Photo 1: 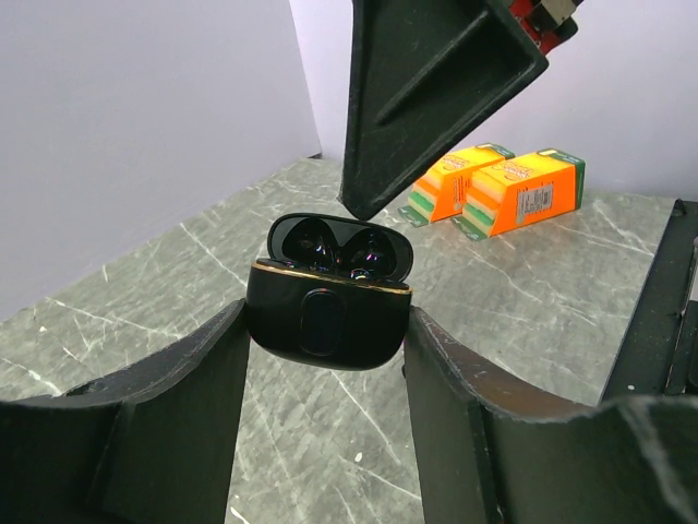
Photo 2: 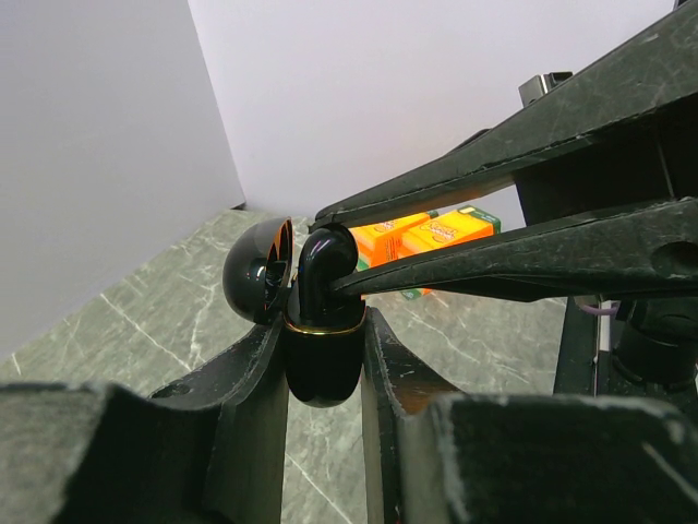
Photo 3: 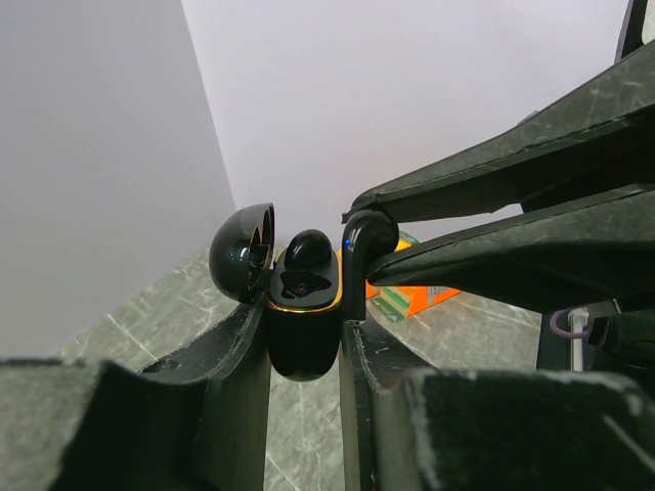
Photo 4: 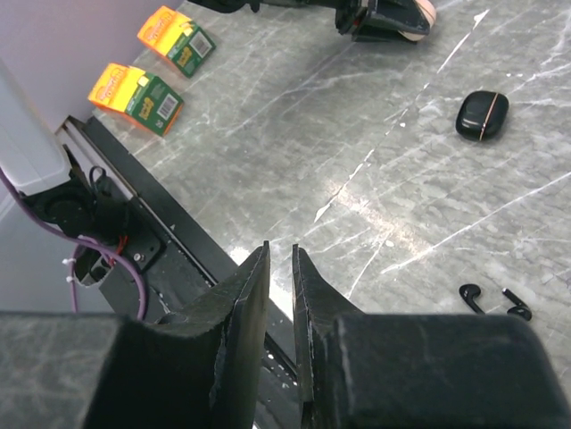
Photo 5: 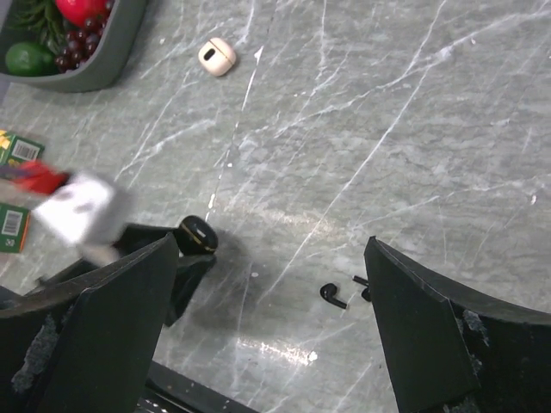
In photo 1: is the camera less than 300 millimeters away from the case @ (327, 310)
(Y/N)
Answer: Y
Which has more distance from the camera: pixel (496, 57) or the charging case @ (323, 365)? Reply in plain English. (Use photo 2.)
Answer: Pixel (496, 57), I'd say.
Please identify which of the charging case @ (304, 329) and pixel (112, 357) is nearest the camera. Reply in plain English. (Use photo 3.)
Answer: Looks like the charging case @ (304, 329).
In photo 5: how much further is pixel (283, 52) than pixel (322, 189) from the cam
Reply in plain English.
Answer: My estimate is 63 millimeters.
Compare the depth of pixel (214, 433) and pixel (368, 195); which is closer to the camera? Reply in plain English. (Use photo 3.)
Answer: That's pixel (214, 433).
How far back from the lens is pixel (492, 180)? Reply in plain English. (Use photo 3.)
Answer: Roughly 107 millimeters.
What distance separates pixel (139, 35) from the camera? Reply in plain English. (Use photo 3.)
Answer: About 714 millimeters.
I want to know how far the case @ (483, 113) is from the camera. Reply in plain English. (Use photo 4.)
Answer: It's 353 millimeters away.
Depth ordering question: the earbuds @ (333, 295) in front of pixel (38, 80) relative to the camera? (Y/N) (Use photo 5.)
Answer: Y
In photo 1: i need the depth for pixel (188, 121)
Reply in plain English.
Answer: I'd estimate 749 millimeters.
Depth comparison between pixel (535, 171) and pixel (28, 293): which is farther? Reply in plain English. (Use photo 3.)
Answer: Farther: pixel (28, 293)
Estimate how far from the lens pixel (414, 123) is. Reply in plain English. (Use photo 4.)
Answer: Approximately 405 millimeters.
